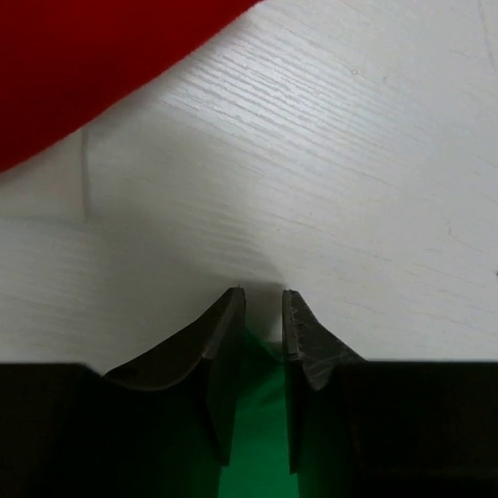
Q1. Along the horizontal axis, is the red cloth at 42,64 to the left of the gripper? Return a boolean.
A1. true

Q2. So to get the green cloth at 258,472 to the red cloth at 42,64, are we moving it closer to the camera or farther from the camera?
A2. closer

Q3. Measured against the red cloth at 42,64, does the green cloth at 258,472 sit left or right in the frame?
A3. right

